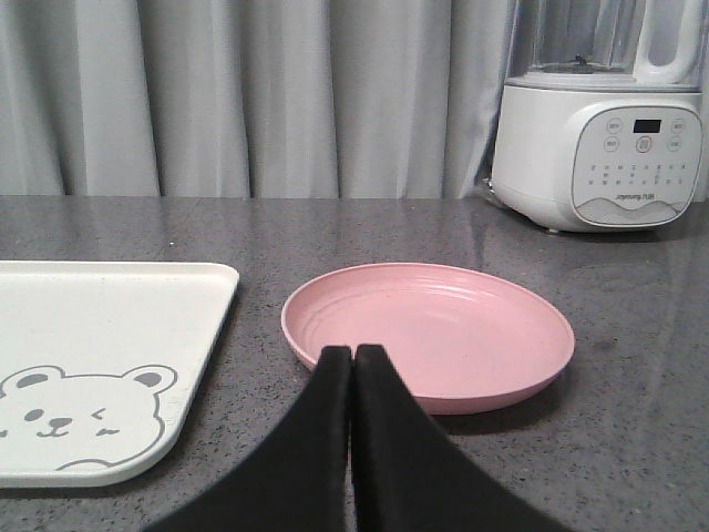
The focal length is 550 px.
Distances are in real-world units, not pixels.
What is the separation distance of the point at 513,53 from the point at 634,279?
0.37m

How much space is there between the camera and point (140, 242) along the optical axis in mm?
600

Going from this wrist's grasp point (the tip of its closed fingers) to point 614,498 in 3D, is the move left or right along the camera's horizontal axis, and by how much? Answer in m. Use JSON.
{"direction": "right", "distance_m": 0.127}

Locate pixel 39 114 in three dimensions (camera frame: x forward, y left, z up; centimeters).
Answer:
(73.8, 41.5, 18.0)

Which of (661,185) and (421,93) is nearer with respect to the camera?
(661,185)

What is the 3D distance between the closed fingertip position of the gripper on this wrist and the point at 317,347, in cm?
26.3

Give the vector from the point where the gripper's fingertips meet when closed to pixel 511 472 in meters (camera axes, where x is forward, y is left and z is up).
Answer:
(0.161, -0.081, -0.084)

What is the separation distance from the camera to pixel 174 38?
73.2 centimetres

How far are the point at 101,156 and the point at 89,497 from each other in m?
0.60

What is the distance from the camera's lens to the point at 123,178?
2.546ft

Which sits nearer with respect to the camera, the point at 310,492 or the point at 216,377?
the point at 310,492

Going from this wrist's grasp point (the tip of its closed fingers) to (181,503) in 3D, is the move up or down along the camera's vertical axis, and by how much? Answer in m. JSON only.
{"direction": "down", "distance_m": 0.088}

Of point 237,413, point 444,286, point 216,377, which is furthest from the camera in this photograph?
point 444,286

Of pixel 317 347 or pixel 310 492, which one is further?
pixel 317 347

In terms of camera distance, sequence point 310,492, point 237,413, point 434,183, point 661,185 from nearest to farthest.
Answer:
point 310,492 → point 237,413 → point 661,185 → point 434,183

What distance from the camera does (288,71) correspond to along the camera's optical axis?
749mm

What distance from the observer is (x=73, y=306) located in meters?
0.44

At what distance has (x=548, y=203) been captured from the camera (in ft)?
2.07

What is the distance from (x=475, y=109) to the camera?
782 millimetres

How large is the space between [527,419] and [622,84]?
0.43 metres

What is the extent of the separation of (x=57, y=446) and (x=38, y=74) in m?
0.61

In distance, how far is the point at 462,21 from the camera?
2.453ft

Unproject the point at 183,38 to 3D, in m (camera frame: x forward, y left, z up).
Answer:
(0.732, 0.223, 0.280)

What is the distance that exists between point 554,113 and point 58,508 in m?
0.57

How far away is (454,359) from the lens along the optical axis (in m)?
0.37

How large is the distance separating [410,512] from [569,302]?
45.6 centimetres

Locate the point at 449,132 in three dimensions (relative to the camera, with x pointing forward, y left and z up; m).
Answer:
(0.793, -0.140, 0.169)
